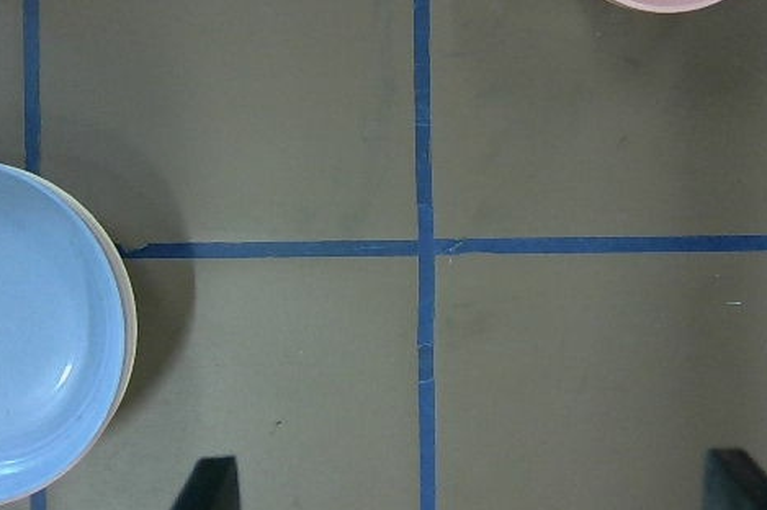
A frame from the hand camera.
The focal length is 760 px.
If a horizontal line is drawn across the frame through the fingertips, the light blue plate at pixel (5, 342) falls above it.
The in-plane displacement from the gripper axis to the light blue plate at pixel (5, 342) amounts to 26.6 centimeters left and 6.2 centimeters down.
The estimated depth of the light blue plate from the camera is 47.1 centimeters.
